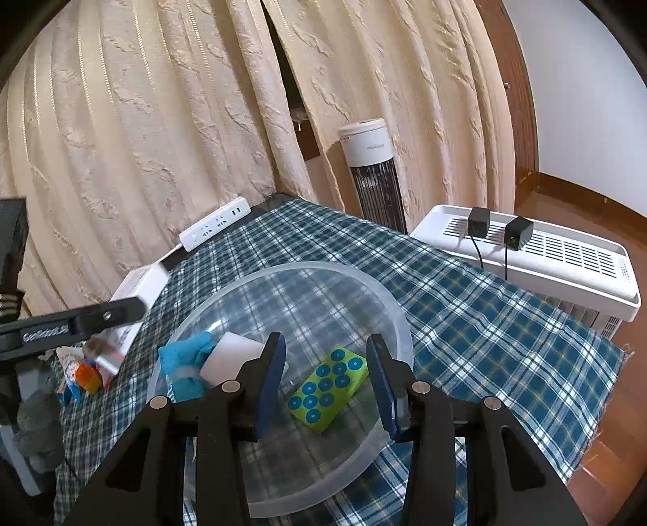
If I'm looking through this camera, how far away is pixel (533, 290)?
32.7 centimeters.
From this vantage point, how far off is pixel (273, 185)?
60.2 centimeters.
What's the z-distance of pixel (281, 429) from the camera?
14.9 centimeters.
